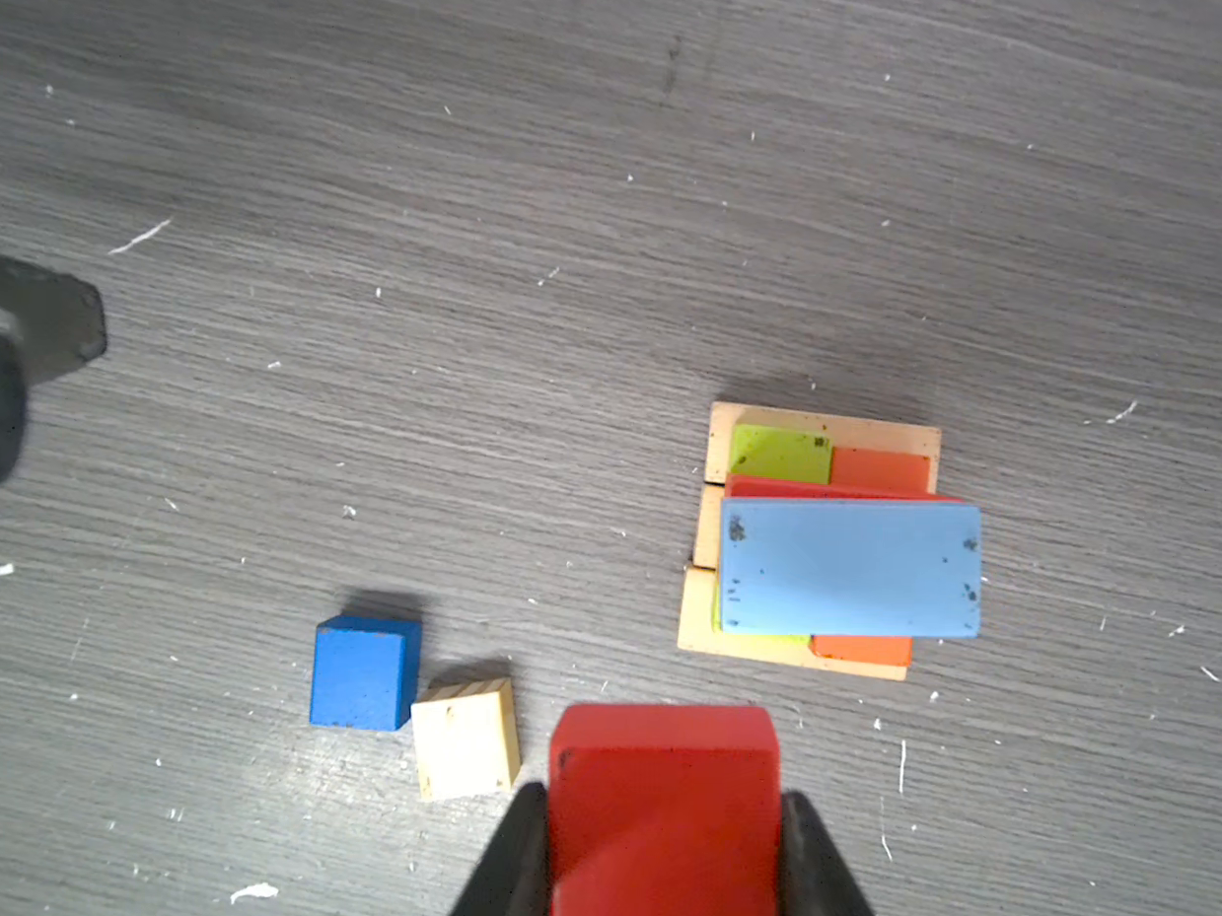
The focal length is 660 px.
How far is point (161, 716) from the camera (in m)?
0.230
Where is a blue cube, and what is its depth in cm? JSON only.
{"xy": [363, 675], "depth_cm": 21.3}
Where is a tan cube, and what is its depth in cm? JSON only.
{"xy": [465, 737], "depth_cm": 21.5}
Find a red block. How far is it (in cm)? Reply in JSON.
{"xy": [664, 855], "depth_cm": 8.1}
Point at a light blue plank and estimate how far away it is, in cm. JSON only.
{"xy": [849, 569], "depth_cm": 15.3}
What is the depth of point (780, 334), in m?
0.226
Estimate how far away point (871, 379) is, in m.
0.225
